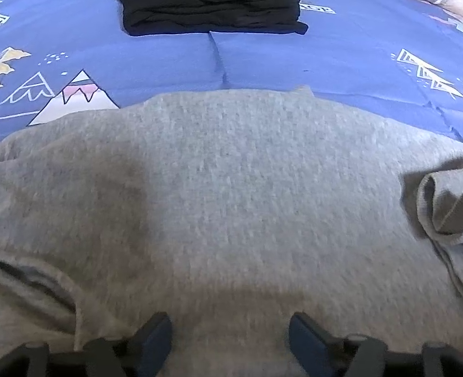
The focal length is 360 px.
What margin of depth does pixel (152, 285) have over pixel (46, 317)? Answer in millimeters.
42 millimetres
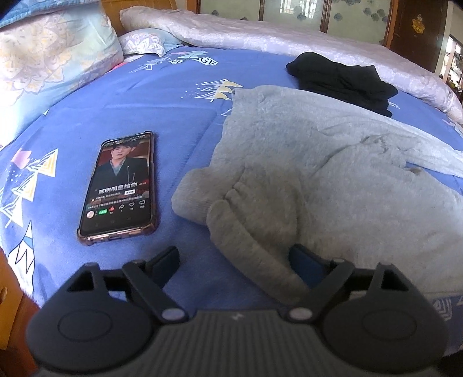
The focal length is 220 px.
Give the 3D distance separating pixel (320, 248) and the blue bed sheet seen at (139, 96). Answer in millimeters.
423 millimetres
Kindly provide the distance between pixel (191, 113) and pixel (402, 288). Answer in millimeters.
339 millimetres
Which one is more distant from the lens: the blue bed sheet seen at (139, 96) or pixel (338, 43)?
Pixel (338, 43)
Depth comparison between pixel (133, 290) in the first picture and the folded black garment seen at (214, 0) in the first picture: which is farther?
The folded black garment seen at (214, 0) in the first picture
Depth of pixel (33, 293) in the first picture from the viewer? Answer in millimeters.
127 millimetres
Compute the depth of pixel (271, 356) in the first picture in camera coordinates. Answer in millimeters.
146 millimetres
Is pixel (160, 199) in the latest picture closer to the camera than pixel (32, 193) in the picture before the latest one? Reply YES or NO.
NO
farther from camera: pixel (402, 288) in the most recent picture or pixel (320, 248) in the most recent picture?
Pixel (320, 248) in the most recent picture
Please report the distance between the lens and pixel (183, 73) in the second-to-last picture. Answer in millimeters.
347 millimetres
